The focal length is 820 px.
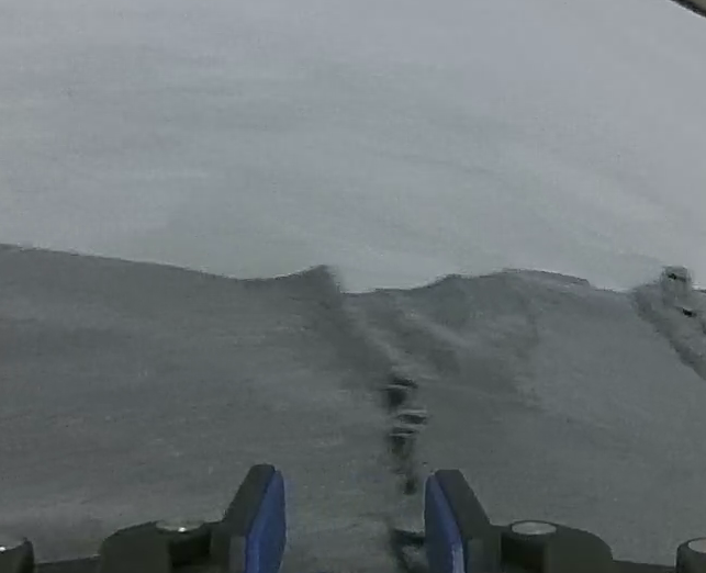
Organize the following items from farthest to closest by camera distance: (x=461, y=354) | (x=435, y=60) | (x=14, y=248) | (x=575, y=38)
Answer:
(x=575, y=38)
(x=435, y=60)
(x=461, y=354)
(x=14, y=248)

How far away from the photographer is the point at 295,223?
0.285 metres

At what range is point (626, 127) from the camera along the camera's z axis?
0.473 m

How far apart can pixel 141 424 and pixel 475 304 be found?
126mm

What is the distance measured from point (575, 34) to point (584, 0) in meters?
0.110

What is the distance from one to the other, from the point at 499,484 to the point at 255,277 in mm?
98

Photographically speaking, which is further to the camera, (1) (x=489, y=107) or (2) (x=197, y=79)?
(1) (x=489, y=107)

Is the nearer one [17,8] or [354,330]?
[354,330]

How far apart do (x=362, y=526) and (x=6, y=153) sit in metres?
0.171

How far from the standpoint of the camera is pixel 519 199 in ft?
1.164

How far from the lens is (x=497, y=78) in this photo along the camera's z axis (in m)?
0.452

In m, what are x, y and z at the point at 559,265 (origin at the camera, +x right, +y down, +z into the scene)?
(0.084, -0.009, 0.327)

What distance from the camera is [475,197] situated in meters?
0.343

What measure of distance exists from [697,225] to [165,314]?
0.977 feet

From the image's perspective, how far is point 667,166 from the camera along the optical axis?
0.450 meters

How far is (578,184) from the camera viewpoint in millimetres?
388

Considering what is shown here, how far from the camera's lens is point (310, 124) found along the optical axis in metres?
0.340

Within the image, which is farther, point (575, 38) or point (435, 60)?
point (575, 38)

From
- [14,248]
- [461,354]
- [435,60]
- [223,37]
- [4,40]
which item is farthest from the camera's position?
[435,60]

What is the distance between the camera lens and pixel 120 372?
0.684ft

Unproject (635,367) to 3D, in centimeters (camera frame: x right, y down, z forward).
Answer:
(10.5, 3.0, 29.1)

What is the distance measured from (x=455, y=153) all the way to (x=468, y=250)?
0.234ft

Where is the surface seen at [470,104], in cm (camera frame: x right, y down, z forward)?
(6.0, -9.3, 41.1)
